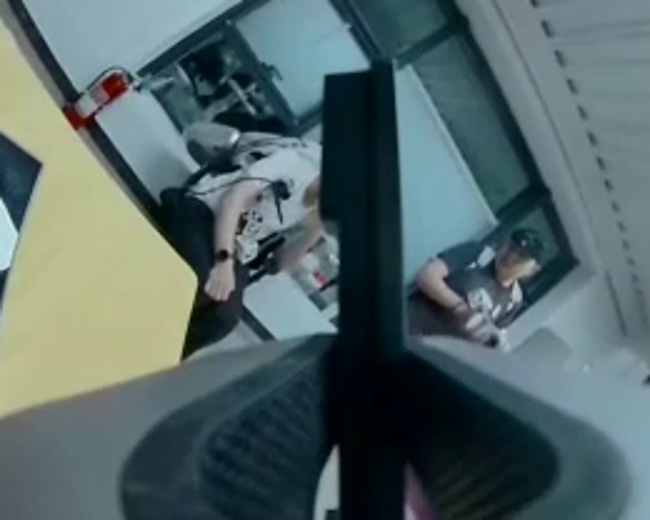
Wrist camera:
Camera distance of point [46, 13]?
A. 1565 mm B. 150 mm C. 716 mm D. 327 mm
A
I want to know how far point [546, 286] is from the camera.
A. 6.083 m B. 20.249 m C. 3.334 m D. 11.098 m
C
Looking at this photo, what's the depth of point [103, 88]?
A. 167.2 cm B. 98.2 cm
A
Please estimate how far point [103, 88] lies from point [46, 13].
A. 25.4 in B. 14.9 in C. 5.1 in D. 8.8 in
A
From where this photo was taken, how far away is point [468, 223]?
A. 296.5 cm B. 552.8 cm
A
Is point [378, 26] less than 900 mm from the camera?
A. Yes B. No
B
